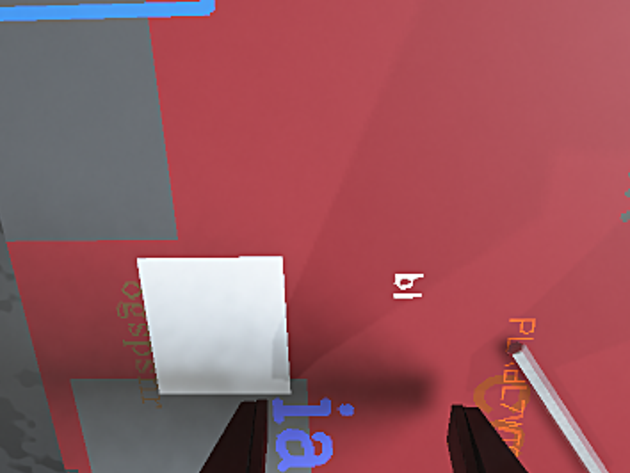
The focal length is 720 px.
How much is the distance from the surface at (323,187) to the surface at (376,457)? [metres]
Best guess: 0.068 m.
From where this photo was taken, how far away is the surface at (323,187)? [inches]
I'd estimate 5.2 in.
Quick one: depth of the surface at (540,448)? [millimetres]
The camera is 161 mm from the surface at (540,448).
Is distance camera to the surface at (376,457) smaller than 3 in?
nope
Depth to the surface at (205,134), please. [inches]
It's about 5.1 in away.
